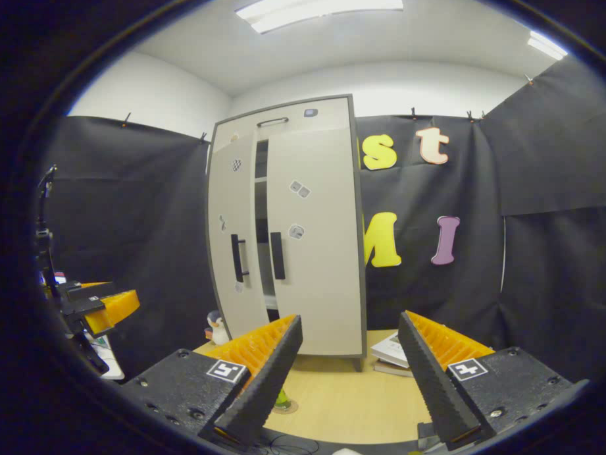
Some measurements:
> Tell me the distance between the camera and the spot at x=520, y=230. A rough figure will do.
62 cm
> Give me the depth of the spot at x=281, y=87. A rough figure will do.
180 cm
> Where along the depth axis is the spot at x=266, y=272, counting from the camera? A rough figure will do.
66 cm
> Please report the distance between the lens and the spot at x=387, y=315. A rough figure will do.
103 cm
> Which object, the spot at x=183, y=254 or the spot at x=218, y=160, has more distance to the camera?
the spot at x=183, y=254
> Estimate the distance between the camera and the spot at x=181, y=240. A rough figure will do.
113 cm
